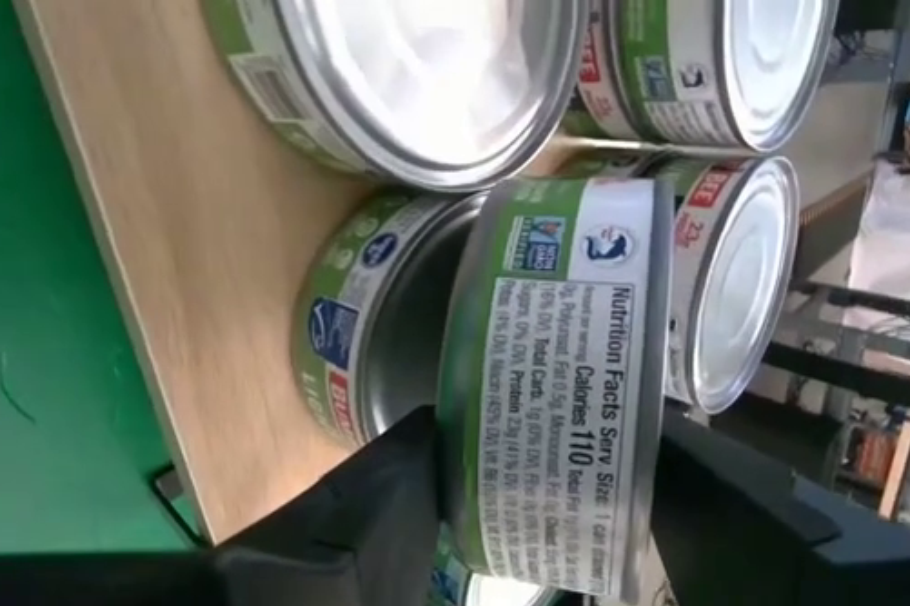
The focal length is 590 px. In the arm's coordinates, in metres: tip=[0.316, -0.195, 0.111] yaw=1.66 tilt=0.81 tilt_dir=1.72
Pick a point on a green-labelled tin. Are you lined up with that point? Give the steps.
Green-labelled tin: pixel (563, 327)
Spot straight below the gripper: (405, 369)
Offset right in the picture ≈ -0.009 m (measured in the arm's xy plane; from this camera angle, the point appears right of the landing spot)
Offset up in the picture ≈ 0.024 m
Picture right, in the arm's axes = (cos(yaw), sin(yaw)) = (cos(1.66), sin(1.66)) = (-0.089, 0.996)
Picture up, in the arm's axes = (-sin(yaw), cos(yaw)) = (-0.996, -0.089)
Move = offset right × picture right + offset up × picture up = -0.009 × (-0.089, 0.996) + 0.024 × (-0.996, -0.089) = (-0.023, -0.011) m
New position = tip + move = (0.316, -0.195) + (-0.023, -0.011) = (0.293, -0.206) m
Distance to move = √((-0.023)² + (-0.011)²) = 0.025 m
Lined up (within 0.02 m)? 0.025 ≥ 0.02, so no
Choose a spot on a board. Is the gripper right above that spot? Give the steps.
Board: pixel (138, 216)
Spot straight below the gripper: (405, 369)
Offset right in the picture ≈ -0.041 m
Offset up in the picture ≈ 0.036 m
Picture right, in the arm's axes = (cos(yaw), sin(yaw)) = (cos(1.66), sin(1.66)) = (-0.089, 0.996)
Picture up, in the arm's axes = (-sin(yaw), cos(yaw)) = (-0.996, -0.089)
Move = offset right × picture right + offset up × picture up = -0.041 × (-0.089, 0.996) + 0.036 × (-0.996, -0.089) = (-0.032, -0.044) m
New position = tip + move = (0.316, -0.195) + (-0.032, -0.044) = (0.284, -0.239) m
Distance to move = √((-0.032)² + (-0.044)²) = 0.054 m
Lined up (within 0.02 m)? 0.054 ≥ 0.02, so no
